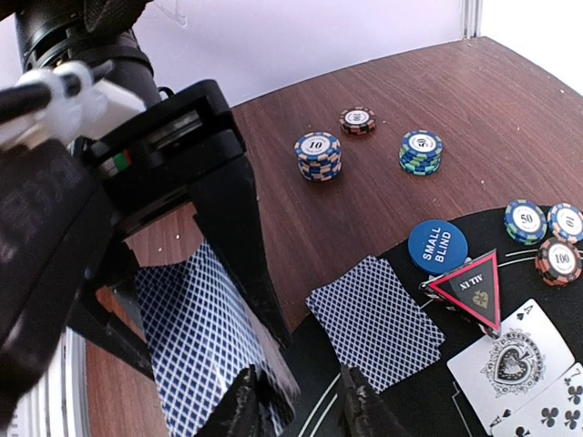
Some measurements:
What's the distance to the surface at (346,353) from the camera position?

Approximately 18.8 centimetres

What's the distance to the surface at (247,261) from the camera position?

Approximately 10.2 centimetres

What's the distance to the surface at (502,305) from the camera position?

Approximately 18.2 centimetres

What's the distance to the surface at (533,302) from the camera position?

Approximately 17.5 centimetres

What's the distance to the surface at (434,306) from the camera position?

Approximately 19.6 centimetres

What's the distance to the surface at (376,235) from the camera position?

Approximately 24.5 centimetres

